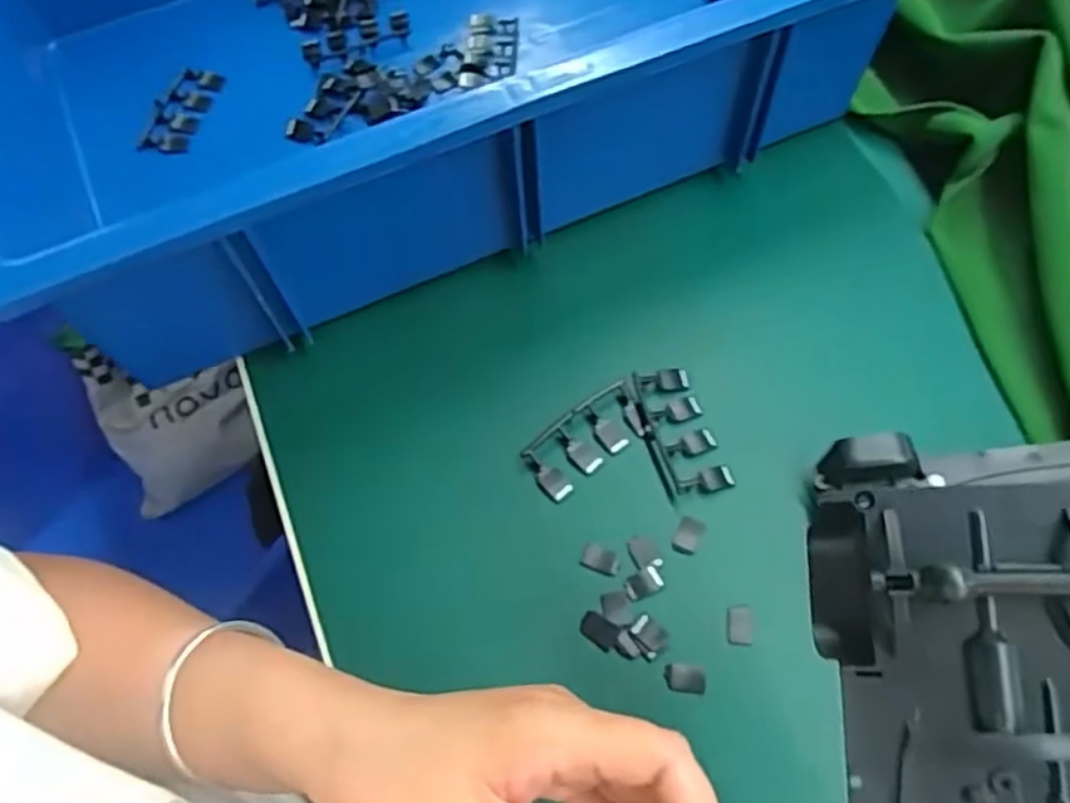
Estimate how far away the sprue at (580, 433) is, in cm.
37.6
